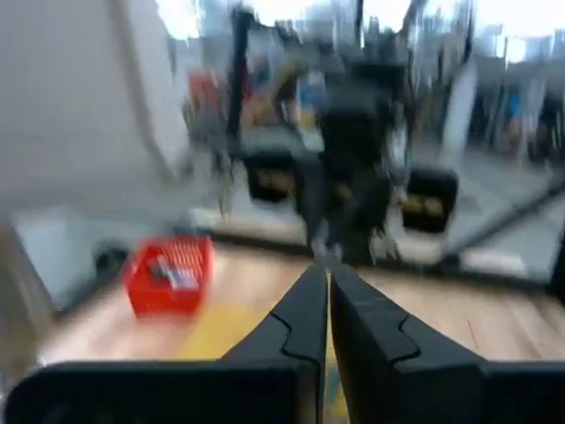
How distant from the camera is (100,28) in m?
0.191

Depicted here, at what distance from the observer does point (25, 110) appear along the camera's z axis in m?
0.173

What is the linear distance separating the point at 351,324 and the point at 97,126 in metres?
0.174

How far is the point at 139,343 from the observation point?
1.731 ft

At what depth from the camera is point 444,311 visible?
65.4 cm

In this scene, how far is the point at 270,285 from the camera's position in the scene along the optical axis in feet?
2.320

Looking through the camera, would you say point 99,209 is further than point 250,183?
No

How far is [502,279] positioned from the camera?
2.411 ft

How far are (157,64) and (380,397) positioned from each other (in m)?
0.233

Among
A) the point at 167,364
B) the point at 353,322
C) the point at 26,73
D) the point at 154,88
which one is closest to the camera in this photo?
the point at 167,364

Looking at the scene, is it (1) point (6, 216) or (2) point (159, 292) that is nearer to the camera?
(1) point (6, 216)

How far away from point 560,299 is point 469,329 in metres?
0.230

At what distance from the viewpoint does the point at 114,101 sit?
20.3cm

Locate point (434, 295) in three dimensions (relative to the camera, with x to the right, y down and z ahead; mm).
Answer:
(288, 157, 707)

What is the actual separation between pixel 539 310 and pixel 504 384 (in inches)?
32.04

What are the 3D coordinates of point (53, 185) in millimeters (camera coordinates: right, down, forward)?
(-109, -13, 185)

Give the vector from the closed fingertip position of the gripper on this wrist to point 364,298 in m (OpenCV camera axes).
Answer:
(0.004, -0.001, -0.027)

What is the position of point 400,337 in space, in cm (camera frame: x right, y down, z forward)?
(2.0, 2.1, 6.4)

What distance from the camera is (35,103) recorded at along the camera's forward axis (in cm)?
17.5

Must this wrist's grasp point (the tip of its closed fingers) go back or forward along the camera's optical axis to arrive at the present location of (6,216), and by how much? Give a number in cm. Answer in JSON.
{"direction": "forward", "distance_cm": 6.5}

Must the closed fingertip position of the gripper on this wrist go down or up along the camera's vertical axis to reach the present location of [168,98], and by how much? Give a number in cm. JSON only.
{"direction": "up", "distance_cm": 9.7}

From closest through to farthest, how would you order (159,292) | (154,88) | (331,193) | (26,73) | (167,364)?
(167,364)
(26,73)
(154,88)
(331,193)
(159,292)

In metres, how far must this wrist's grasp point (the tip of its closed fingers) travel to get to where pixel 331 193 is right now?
0.237

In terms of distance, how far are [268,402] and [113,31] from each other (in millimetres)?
212

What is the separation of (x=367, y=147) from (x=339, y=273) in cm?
25.4

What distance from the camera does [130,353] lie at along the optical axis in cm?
50.7

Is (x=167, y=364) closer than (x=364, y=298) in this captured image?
Yes
